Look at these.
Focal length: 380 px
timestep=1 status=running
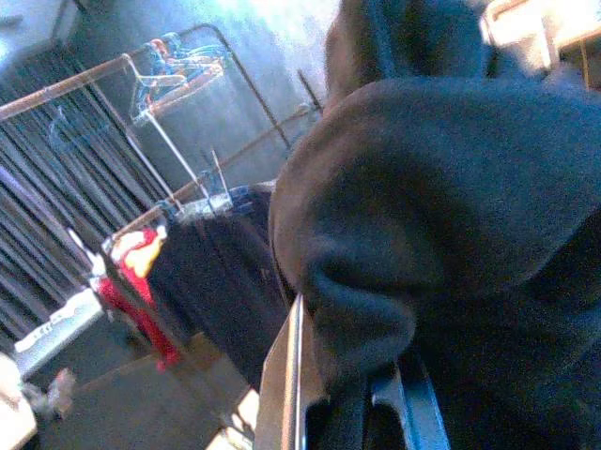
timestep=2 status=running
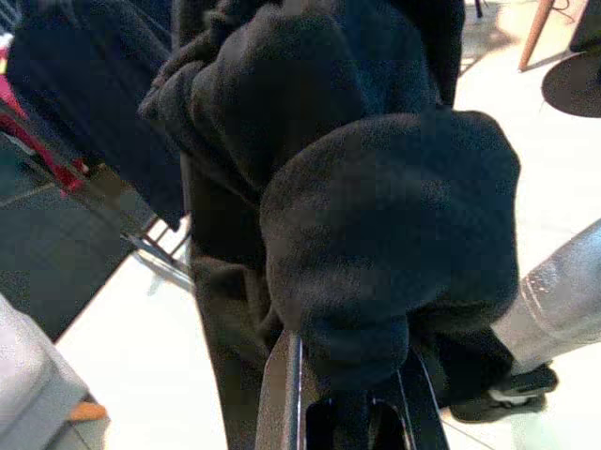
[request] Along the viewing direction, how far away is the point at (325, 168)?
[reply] About 0.063 m
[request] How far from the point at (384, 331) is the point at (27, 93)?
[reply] About 1.026 m
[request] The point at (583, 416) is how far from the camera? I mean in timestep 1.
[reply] About 0.071 m
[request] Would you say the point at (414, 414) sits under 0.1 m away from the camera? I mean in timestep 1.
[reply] Yes
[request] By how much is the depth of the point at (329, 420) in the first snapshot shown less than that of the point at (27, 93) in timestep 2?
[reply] 0.767 m
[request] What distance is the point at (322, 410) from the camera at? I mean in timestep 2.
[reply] About 0.064 m
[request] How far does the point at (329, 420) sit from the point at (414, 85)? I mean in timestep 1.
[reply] About 0.058 m
